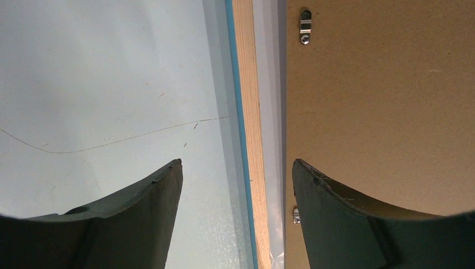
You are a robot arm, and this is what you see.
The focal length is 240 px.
The small metal clip near (x=306, y=15) — left of the gripper or not? Reply YES or NO.
NO
In the direction the fingers point, how far is the small metal clip near (x=306, y=15) ahead of the jaws? Roughly is fine.
101 mm
